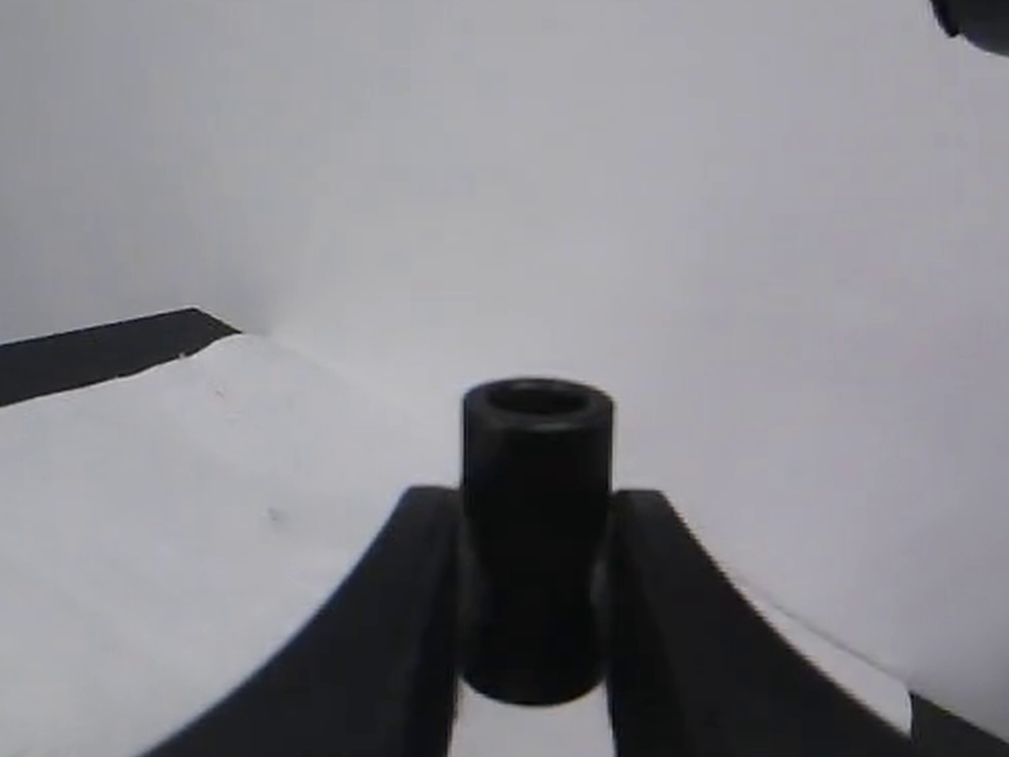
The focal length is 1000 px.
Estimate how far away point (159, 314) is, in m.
0.879
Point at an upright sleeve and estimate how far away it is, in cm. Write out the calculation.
Location: (536, 544)
Endpoints: (530, 705), (539, 379)
Size in the image = √((539 - 530)² + (705 - 379)²) = 326 px
Actual size ≈ 3.6 cm
Depth = focal length × actual size / size in the image = 1000 × 3.6 / 326 = 11.0 cm
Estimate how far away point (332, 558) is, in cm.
62.4
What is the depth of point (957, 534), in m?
0.656
